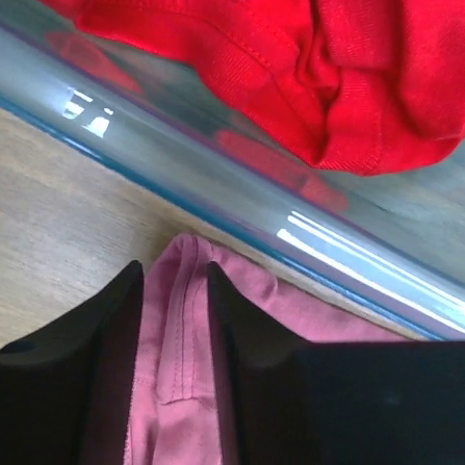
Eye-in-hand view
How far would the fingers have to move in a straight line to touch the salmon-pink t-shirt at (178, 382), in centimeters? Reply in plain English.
I estimate 5.0 cm.

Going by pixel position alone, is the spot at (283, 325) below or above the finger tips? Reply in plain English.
In the image, the spot at (283, 325) is below the finger tips.

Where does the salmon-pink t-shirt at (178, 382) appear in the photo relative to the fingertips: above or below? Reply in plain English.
The salmon-pink t-shirt at (178, 382) appears below the fingertips in the photo.

